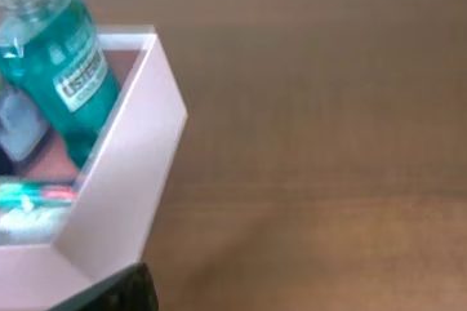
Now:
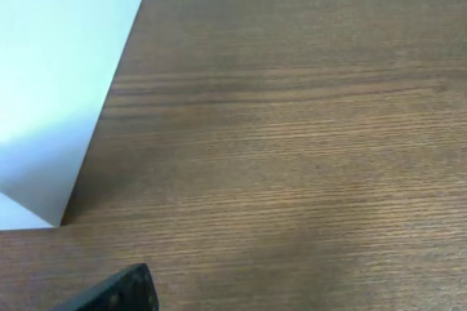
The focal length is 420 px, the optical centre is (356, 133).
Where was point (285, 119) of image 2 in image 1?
[299, 225]
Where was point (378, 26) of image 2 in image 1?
[373, 147]
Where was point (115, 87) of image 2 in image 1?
[165, 194]
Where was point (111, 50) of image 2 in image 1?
[163, 164]
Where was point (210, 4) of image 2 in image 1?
[240, 123]
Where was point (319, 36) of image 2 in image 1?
[326, 154]
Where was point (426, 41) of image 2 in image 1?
[411, 161]
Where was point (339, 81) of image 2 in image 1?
[342, 194]
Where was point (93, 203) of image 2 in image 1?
hidden
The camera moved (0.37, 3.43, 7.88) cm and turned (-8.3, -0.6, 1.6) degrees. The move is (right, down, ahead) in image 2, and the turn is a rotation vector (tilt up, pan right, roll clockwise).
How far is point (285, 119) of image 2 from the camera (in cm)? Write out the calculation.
In image 1: (299, 225)
Lens distortion: small
Corrected for the turn = (299, 225) rotated by (8.3, 0.6, -1.6) degrees = (306, 164)
Parallax in y = 164 - 119 = 45 px
Pixels from centre = 164 - 133 = 31 px
Depth = (focal length * move down - pixels from centre * move ahead) / parallax = (420 * 3.43 - 31 * 7.88) / 45 = (1440.6 - 244.28) / 45 = 1196.32 / 45 = 26.6 cm
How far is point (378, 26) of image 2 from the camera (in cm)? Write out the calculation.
In image 1: (373, 147)
Lens distortion: small
Corrected for the turn = (373, 147) rotated by (8.3, 0.6, -1.6) degrees = (377, 85)
Parallax in y = 85 - 26 = 59 px
Pixels from centre = 85 - 133 = -48 px
Depth = (focal length * move down - pixels from centre * move ahead) / parallax = (420 * 3.43 - (-48) * 7.88) / 59 = (1440.6 - (-378.24)) / 59 = 1818.84 / 59 = 30.8 cm
